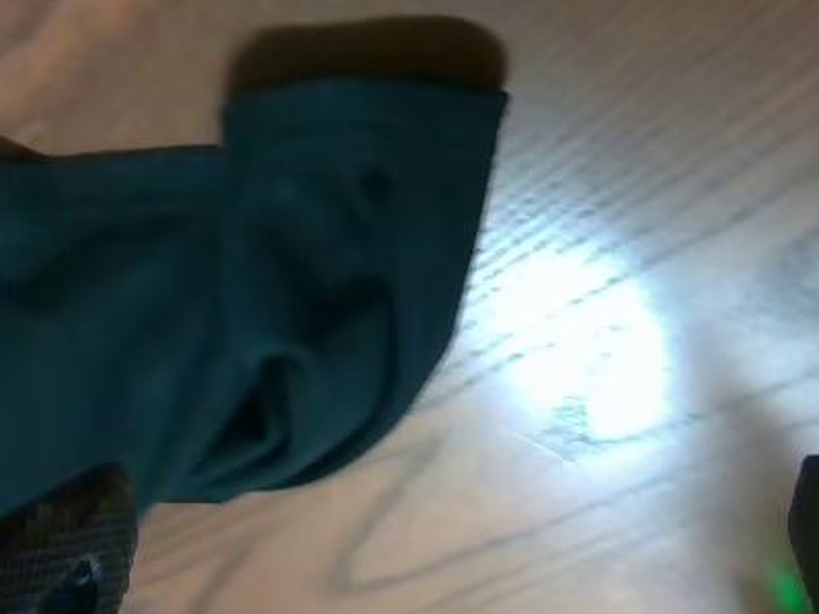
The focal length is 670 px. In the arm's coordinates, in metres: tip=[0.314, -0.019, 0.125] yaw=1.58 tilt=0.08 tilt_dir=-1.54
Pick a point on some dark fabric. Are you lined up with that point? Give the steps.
Dark fabric: at (198, 296)
Spot straight below the gripper: (492, 201)
Offset right in the picture ≈ -0.101 m
Offset up in the picture ≈ -0.034 m
Picture right, in the arm's axes = (cos(yaw), sin(yaw)) = (cos(1.58), sin(1.58)) = (-0.009, 1.000)
Picture up, in the arm's axes = (-sin(yaw), cos(yaw)) = (-1.000, -0.009)
Move = offset right × picture right + offset up × picture up = -0.101 × (-0.009, 1.000) + (-0.034) × (-1.000, -0.009) = (0.035, -0.101) m
New position = tip + move = (0.314, -0.019) + (0.035, -0.101) = (0.349, -0.120) m
Distance to move = √(0.035² + (-0.101)²) = 0.107 m
Lined up (within 0.02 m)? 0.107 ≥ 0.02, so no
